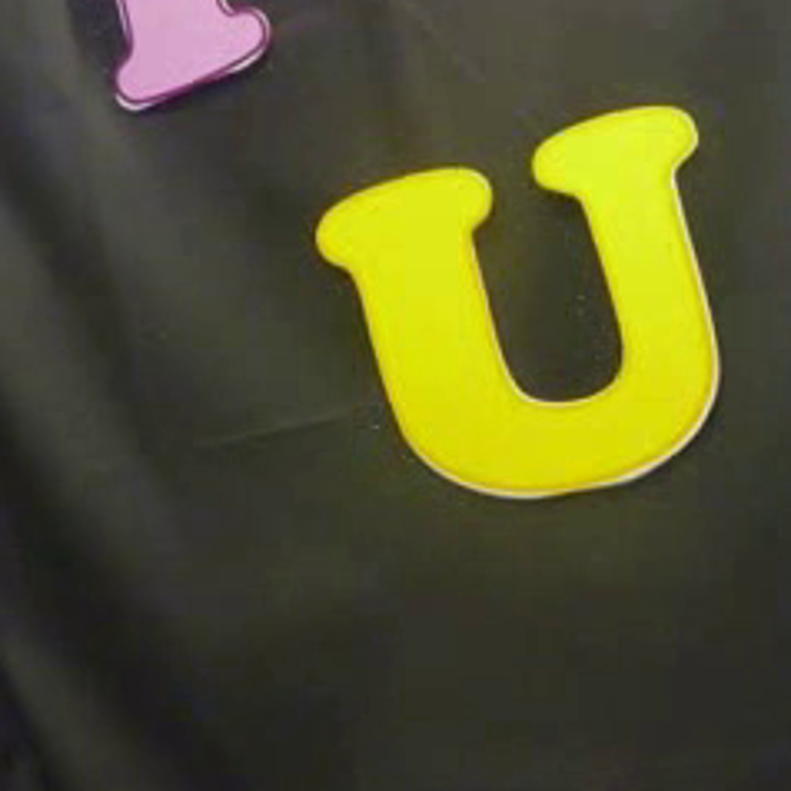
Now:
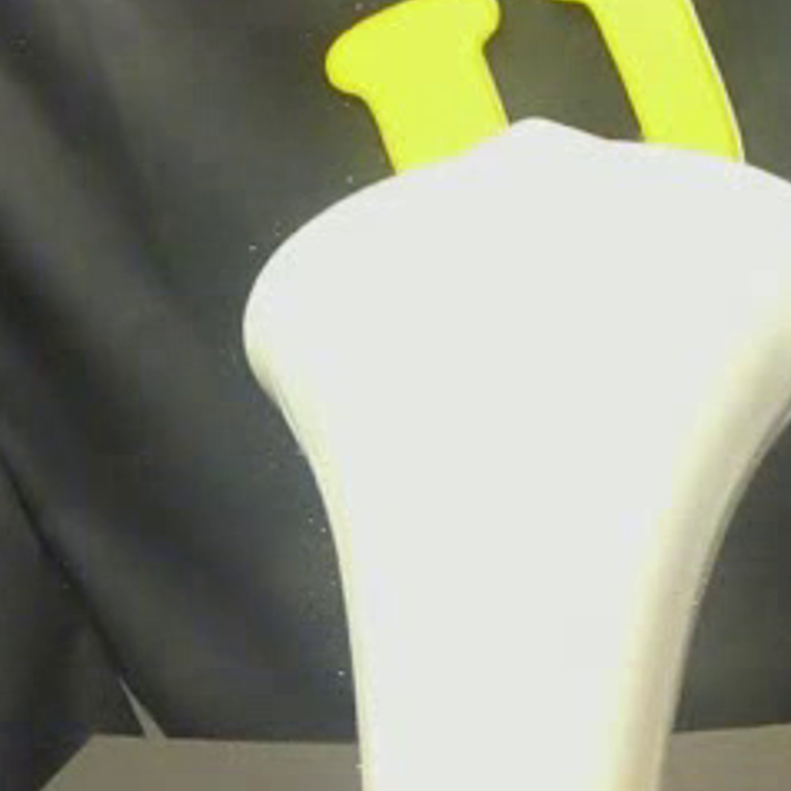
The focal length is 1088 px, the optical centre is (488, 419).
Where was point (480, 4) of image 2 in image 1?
[473, 188]
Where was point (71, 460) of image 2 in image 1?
[22, 591]
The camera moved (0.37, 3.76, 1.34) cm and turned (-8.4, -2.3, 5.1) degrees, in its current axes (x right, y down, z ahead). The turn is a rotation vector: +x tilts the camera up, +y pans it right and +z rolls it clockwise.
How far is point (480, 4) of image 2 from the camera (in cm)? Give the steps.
In image 1: (473, 188)
Lens distortion: too large to triangulate
Depth by eye ≈ 80.9 cm
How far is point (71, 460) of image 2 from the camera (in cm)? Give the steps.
In image 1: (22, 591)
Lens distortion: too large to triangulate
Depth by eye ≈ 98.5 cm
